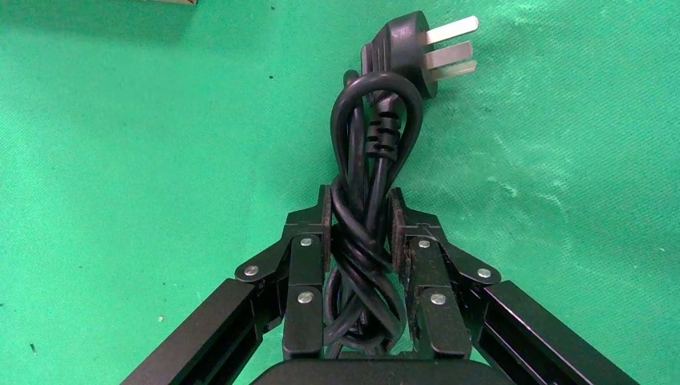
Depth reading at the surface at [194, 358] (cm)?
7.7 centimeters.
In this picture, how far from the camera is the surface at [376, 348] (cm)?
15.2 centimeters.
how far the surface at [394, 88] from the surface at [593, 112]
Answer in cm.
Somewhere around 8.2 centimeters.
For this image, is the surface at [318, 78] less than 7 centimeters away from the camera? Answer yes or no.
no
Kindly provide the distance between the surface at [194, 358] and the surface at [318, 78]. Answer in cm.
12.1 centimeters
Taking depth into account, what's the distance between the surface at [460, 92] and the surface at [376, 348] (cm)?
Close to 11.5 centimeters.
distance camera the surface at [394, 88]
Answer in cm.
12.0 centimeters, roughly.
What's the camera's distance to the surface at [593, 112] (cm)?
Maybe 13.5 centimeters.
